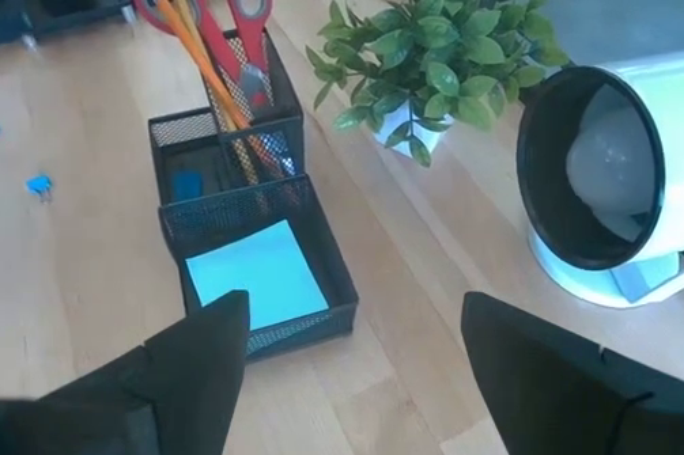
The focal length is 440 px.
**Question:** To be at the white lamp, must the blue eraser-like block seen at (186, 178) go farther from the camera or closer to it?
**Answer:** closer

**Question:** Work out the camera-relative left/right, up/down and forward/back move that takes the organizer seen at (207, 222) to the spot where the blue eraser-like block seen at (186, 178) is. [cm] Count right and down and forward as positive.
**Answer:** (-3.0, -3.8, 5.3)

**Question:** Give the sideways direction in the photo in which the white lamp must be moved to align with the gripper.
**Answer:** left

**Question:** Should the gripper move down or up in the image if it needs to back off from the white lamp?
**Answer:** down

